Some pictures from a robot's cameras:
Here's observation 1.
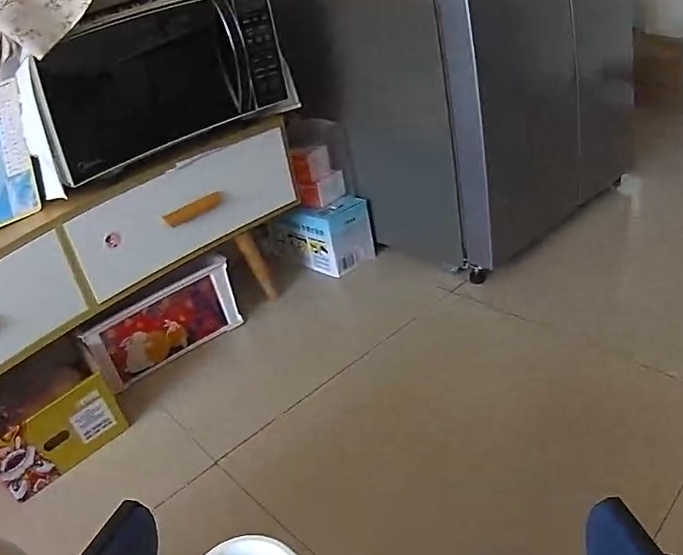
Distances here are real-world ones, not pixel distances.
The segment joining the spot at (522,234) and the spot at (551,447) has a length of 54.8 centimetres.
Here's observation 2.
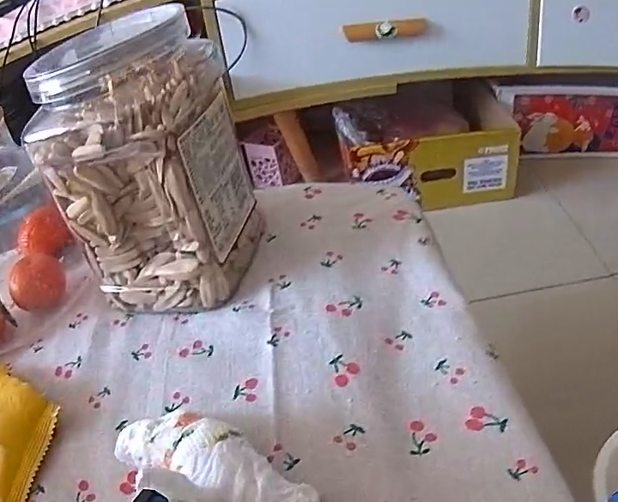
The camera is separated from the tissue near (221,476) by 17.8 centimetres.
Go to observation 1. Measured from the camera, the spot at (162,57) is 83.5 centimetres away.
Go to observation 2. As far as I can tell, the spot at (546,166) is 91.9 centimetres from the camera.
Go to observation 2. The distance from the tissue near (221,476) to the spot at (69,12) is 77.9 centimetres.
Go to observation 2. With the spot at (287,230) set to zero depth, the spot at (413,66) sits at 46.2 centimetres.
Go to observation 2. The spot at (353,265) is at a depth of 29.6 centimetres.
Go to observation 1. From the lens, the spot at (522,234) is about 111.8 centimetres away.
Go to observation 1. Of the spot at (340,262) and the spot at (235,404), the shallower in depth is the spot at (235,404).
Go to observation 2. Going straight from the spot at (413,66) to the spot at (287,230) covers 56.6 centimetres.
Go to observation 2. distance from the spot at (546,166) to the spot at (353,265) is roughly 76.7 centimetres
